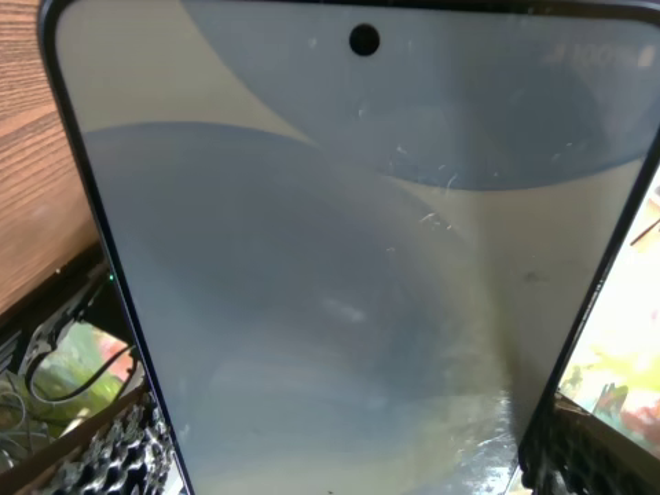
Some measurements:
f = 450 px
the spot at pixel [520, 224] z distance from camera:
0.065 meters.
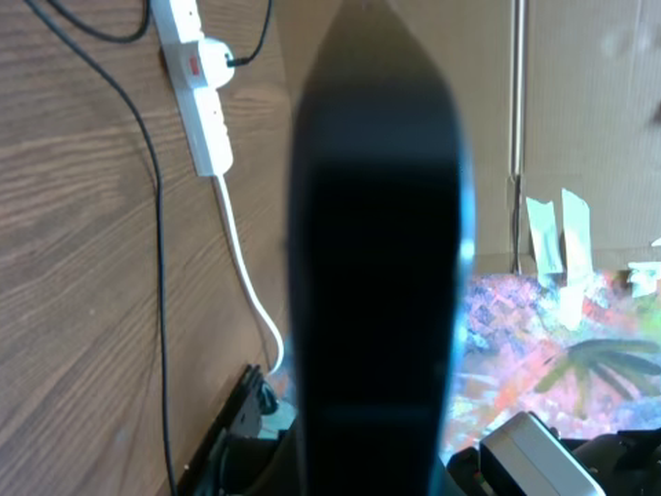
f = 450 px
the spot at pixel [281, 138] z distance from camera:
0.838 meters.
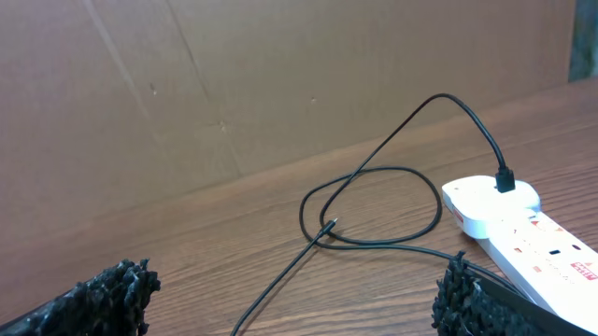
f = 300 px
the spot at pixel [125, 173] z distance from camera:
0.665 meters.
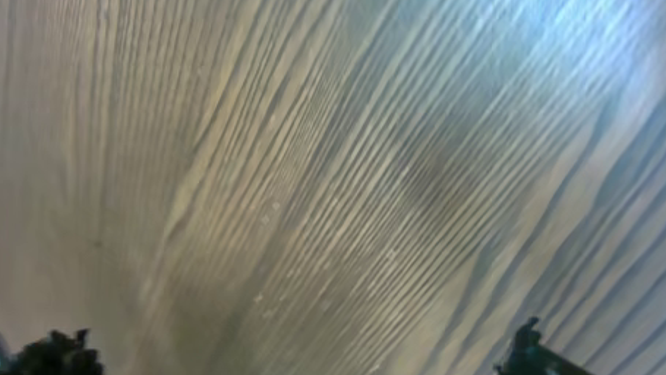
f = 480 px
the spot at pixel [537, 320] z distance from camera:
0.206 meters.
